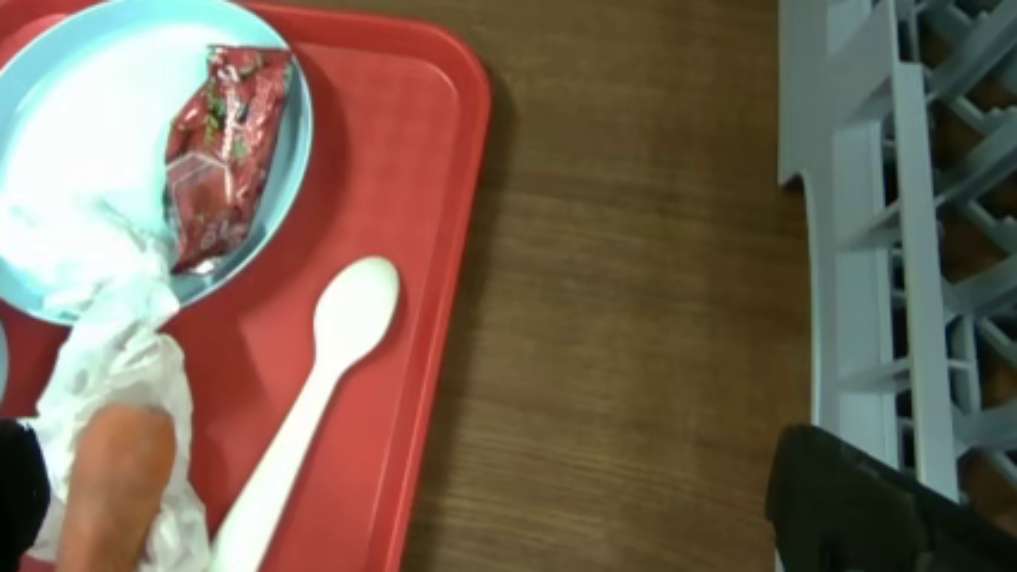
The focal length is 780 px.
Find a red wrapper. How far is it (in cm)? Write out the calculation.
Position in the image: (226, 128)
Edge pixels: (190, 268), (244, 50)
Size in the image = √((244 − 190)² + (268 − 50)²) = 225 px
Real size ≈ 11.3 cm
Depth = focal length × real size ÷ size in the image = 780 × 11.3 ÷ 225 = 39.2 cm
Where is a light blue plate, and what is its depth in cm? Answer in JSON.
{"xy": [65, 130], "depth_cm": 41.1}
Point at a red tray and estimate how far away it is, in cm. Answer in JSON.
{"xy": [396, 77], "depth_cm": 40.2}
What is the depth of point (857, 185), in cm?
29.0
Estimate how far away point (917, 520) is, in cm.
6.9
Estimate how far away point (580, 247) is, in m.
0.36
